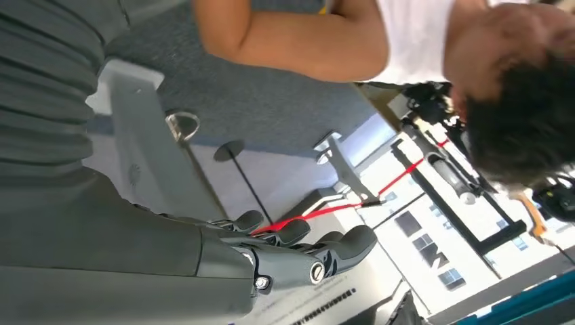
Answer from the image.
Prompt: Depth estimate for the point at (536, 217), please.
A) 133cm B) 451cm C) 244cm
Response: A

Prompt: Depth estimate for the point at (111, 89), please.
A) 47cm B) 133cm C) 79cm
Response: B

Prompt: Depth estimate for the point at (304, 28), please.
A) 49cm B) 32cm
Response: A

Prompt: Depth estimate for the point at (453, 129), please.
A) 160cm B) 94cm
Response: A

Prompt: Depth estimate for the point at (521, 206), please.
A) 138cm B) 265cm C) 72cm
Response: A

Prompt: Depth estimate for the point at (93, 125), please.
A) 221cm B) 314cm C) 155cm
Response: C

